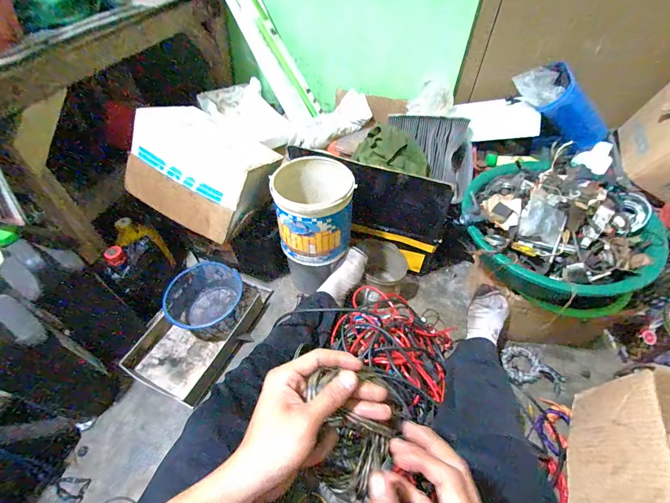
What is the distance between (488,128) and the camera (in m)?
0.830

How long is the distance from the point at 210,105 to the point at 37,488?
962 millimetres

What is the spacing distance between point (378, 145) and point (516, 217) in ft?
1.255

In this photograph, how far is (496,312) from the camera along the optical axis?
70.4 centimetres

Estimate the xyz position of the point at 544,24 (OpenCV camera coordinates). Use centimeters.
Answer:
(52.0, -56.3, 80.4)

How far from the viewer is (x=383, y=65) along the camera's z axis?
0.947 m

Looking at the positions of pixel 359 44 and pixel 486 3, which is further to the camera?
pixel 359 44

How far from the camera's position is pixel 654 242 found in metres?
0.608

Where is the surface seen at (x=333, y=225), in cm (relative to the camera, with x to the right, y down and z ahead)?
(-0.3, -5.7, 69.9)

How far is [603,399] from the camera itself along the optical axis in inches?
24.35

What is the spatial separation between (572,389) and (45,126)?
1240 mm

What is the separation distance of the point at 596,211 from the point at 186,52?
3.311 ft

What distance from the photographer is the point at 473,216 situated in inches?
25.26

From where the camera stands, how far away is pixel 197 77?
0.910 m

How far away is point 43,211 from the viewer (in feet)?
2.070

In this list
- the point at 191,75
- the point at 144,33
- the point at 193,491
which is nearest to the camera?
the point at 193,491

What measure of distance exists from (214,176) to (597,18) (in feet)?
3.180

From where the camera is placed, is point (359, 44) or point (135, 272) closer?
point (135, 272)

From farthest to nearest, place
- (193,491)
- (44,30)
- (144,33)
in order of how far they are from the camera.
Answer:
(144,33)
(44,30)
(193,491)

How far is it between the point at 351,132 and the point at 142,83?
544mm

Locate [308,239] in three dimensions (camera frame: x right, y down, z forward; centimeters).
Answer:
(-5.9, -2.8, 71.5)

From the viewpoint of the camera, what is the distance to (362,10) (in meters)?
0.861

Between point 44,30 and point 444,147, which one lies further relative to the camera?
point 444,147
